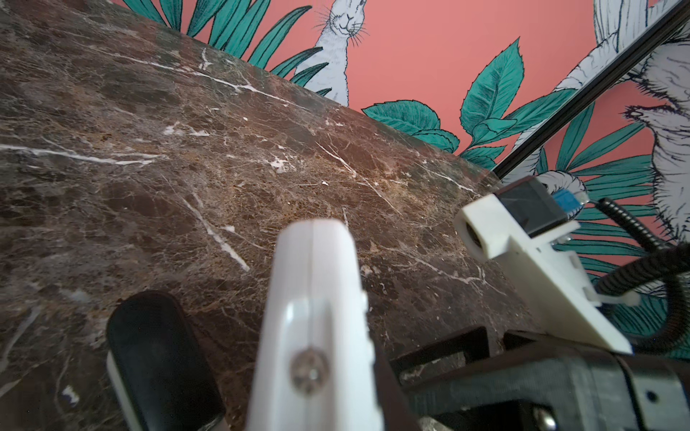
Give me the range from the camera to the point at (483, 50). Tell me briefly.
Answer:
It's roughly 54.5cm from the lens.
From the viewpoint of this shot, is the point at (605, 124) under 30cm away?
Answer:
No.
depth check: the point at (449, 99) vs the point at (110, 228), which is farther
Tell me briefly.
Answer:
Probably the point at (449, 99).
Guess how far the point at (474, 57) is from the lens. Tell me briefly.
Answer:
Around 55.1cm.
